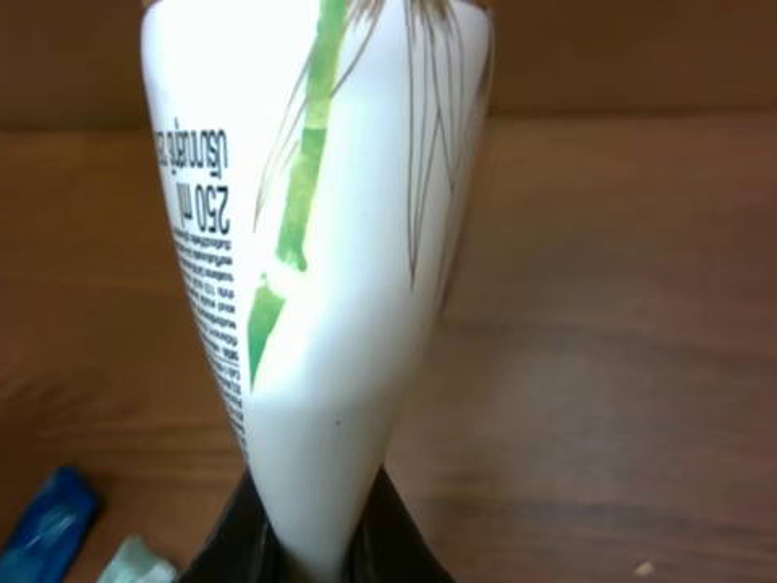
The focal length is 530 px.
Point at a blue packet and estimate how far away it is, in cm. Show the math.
Pixel: (47, 536)
Opposite edges: (21, 520), (75, 553)
Span in the image = sqrt((75 - 21)^2 + (553 - 520)^2) = 63 px
Real span: about 4.4 cm
Distance from the camera = focal length * real span / span in the image = 530 * 4.4 / 63 = 37.0 cm
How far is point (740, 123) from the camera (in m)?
0.335
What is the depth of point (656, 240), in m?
0.327
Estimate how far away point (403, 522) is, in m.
0.067
